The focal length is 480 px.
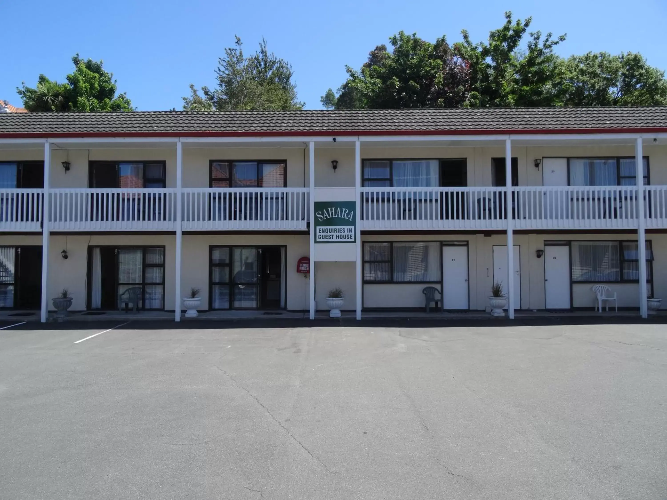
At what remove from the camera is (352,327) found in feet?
39.3

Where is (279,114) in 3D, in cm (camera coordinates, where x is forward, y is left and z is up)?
(1455, 164, 415)

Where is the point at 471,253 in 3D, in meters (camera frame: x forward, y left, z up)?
(14.88, -4.30, -0.09)

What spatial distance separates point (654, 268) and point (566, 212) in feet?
11.7

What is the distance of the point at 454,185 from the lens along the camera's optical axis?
15008mm

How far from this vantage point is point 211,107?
32.5 m

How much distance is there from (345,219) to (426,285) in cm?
365

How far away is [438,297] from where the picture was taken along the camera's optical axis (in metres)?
14.7

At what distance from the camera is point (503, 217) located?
44.3ft

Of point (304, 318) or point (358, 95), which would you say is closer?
point (304, 318)

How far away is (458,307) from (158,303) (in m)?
9.39

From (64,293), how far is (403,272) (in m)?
10.1

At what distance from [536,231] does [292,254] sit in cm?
756

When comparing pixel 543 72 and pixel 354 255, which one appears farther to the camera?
pixel 543 72

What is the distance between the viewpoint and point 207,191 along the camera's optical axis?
43.8 ft

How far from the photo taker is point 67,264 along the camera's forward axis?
14.8 meters

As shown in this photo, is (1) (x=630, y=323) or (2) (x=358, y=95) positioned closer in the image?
(1) (x=630, y=323)

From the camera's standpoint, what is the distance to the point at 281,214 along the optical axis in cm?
1386

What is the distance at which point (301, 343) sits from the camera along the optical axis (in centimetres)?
1002

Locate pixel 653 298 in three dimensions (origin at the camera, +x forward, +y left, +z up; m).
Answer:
(14.76, -9.91, -1.49)

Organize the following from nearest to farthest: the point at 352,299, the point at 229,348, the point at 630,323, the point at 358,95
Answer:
the point at 229,348, the point at 630,323, the point at 352,299, the point at 358,95

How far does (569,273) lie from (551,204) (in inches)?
94.6

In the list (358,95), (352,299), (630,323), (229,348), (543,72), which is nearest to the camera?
(229,348)
